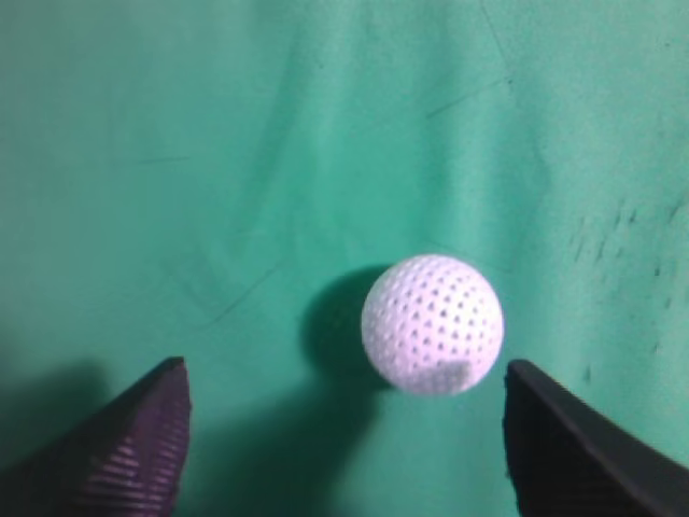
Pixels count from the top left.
The ball located at [432, 323] — depth? Tell me briefly.
The camera is 14.3cm from the ball located at [432, 323].
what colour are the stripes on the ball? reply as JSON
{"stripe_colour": null, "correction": "the ball has no stripes, it is covered in small dimples or dots"}
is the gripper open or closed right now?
The gripper is open, with its two fingers spread apart.
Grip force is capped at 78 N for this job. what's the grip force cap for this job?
The grip force cap is 78 N.
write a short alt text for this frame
A pale pinkish ball rests on a green surface near two dark gripper fingers.
